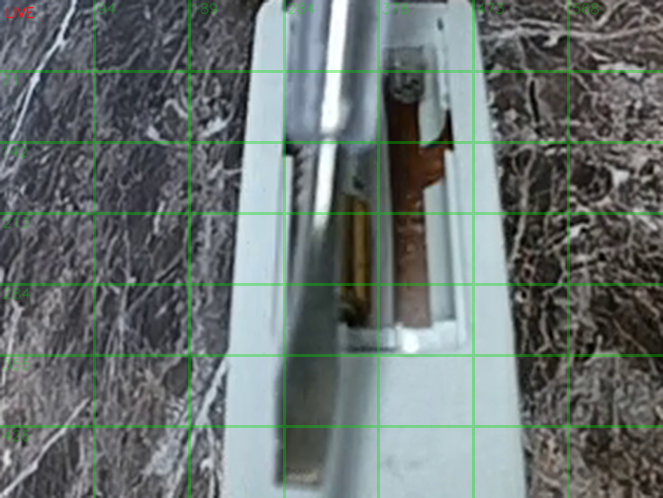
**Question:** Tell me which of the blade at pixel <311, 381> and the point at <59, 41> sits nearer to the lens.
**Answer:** The blade at pixel <311, 381>.

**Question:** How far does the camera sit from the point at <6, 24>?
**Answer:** 577 millimeters.

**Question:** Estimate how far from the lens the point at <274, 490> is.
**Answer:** 90 millimeters.

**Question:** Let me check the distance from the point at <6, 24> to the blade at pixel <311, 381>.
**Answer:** 575 millimeters.

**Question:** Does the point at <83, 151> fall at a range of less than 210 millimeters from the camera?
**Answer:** No.

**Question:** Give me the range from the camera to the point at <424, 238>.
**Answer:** 105 millimeters.

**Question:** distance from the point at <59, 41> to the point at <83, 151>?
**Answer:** 126 millimeters.

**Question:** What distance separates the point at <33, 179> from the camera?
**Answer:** 438 millimeters.

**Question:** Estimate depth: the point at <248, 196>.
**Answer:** 110 millimeters.

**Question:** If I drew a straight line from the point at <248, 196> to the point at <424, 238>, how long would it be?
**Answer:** 25 millimeters.

